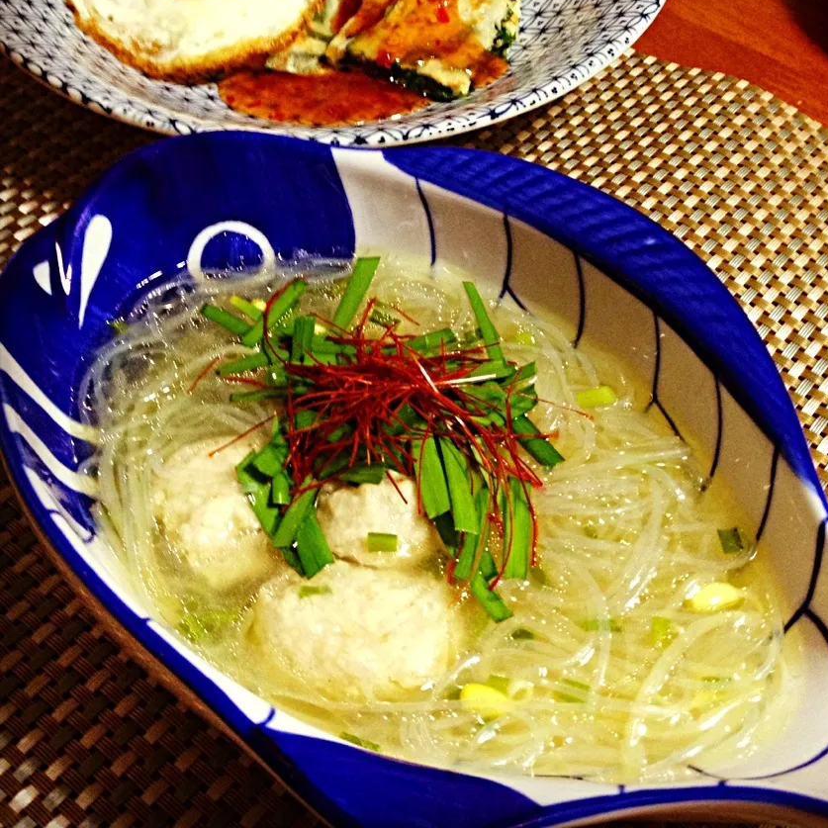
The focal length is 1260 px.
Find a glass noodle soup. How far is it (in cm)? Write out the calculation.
Pixel: (404, 579)
Opposite edges: (97, 361), (784, 702)
Size in the image = √((784 − 97)² + (702 − 361)²) = 767 px
True size ≈ 16.9 cm
Depth = focal length × true size / size in the image = 1260 × 16.9 / 767 = 27.8 cm
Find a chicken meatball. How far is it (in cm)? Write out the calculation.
Pixel: (359, 630)
Opposite edges: (250, 630), (464, 632)
Size in the image = √((464 − 250)² + (632 − 630)²) = 214 px
True size ≈ 4.4 cm
Depth = focal length × true size / size in the image = 1260 × 4.4 / 214 = 25.9 cm
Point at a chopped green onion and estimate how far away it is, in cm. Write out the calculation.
Pixel: (517, 531)
Opposite edges: (514, 478), (519, 580)
Size in the image = √((519 − 514)² + (580 − 478)²) = 102 px
True size ≈ 2.3 cm
Depth = focal length × true size / size in the image = 1260 × 2.3 / 102 = 28.4 cm
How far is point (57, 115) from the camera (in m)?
0.409
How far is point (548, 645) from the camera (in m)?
0.272
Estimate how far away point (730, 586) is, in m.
0.270
